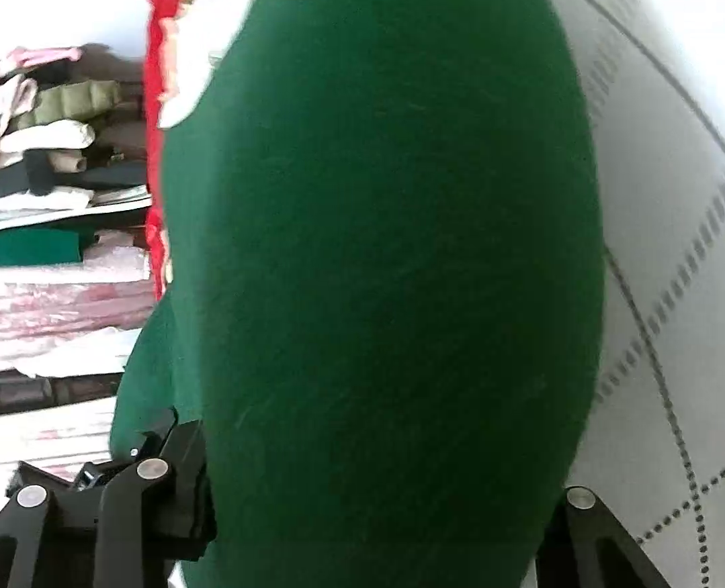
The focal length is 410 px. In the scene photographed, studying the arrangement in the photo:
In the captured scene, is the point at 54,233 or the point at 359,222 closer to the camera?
the point at 359,222

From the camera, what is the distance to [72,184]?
4.182 ft

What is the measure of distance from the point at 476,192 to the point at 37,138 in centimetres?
169.8

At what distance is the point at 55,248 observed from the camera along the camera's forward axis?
1.365 m

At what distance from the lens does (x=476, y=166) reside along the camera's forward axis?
0.230ft

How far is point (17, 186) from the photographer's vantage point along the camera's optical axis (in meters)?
1.144

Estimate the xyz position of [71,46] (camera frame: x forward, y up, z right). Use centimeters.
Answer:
(105.5, 93.0, -103.8)

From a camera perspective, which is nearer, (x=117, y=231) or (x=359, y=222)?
(x=359, y=222)

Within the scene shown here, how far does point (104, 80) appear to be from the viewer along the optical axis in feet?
4.289

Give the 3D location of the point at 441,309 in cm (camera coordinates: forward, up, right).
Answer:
(6.8, -0.2, 1.3)

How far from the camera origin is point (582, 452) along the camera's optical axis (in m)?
0.142

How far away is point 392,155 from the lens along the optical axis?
70mm

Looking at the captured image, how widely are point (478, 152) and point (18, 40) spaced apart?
171.8 centimetres

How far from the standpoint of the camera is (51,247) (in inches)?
53.37

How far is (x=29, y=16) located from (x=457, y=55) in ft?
5.332

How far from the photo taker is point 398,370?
2.67 inches

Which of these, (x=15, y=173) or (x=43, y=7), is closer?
(x=43, y=7)

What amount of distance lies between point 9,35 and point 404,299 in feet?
5.634

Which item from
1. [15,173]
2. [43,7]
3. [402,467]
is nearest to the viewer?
[402,467]

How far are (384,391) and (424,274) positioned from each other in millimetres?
20

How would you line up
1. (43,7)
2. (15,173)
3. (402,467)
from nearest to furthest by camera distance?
1. (402,467)
2. (43,7)
3. (15,173)

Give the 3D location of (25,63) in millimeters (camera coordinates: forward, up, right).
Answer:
(989, 879, -1223)
